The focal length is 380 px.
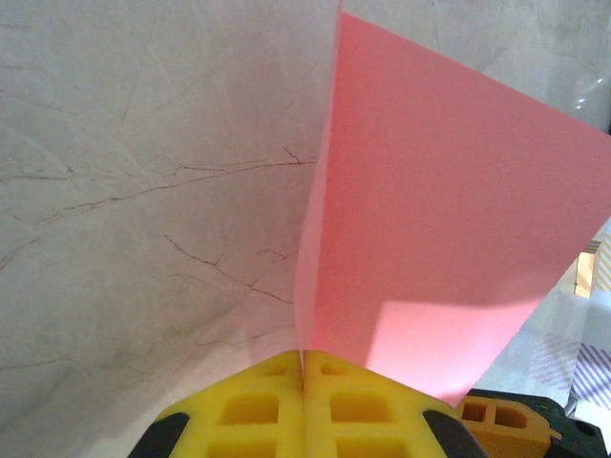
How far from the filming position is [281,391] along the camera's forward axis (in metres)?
0.070

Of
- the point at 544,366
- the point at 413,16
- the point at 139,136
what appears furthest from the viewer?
the point at 544,366

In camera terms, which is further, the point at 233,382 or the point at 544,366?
the point at 544,366

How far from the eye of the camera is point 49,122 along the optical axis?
7.0cm

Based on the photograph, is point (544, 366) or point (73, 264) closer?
point (73, 264)

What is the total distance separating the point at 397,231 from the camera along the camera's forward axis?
0.440 ft

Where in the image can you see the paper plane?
(431,218)

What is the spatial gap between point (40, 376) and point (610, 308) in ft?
2.272

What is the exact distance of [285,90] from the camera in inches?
4.17

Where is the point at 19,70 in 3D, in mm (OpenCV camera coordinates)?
(-50, -29, 66)

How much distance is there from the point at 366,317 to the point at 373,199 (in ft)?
0.141

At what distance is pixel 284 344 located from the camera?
0.124 meters

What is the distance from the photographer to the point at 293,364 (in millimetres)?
81

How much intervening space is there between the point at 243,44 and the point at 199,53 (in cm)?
1.3

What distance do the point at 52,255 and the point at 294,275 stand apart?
0.221ft

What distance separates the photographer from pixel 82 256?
0.257ft

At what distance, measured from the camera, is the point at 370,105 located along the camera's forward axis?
0.124 m

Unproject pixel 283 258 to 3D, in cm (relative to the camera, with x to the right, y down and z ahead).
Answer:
(-0.5, 0.9, 11.6)
